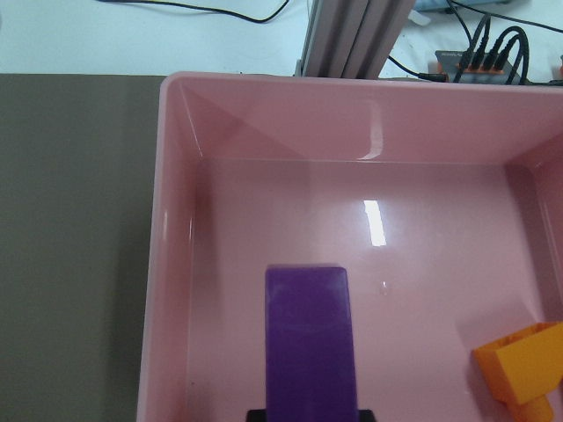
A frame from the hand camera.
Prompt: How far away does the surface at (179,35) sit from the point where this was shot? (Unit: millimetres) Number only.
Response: 511

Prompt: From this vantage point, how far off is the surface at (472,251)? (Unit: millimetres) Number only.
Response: 339

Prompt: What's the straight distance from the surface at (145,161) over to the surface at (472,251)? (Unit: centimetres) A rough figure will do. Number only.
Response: 28

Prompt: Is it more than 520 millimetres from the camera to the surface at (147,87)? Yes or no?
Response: no

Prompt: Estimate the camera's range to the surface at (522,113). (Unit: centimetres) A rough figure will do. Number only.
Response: 30

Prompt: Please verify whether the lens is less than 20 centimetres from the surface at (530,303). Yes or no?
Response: no

